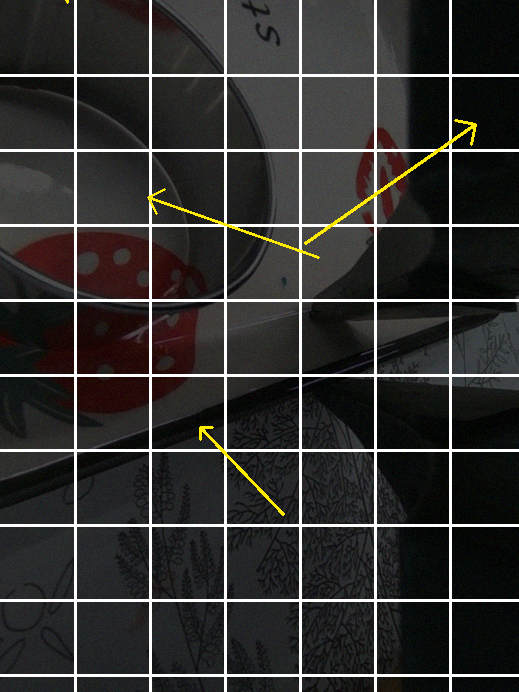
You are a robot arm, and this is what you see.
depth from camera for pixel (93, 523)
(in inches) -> 4
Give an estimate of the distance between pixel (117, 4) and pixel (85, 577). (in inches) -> 5
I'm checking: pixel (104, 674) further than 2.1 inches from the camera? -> Yes.
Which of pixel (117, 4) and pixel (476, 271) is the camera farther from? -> pixel (117, 4)
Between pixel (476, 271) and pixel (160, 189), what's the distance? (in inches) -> 4
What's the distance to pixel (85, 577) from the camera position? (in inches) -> 4
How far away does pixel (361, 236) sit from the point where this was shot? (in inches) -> 7
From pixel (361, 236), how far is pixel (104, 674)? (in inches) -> 6
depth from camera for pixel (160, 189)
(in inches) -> 5
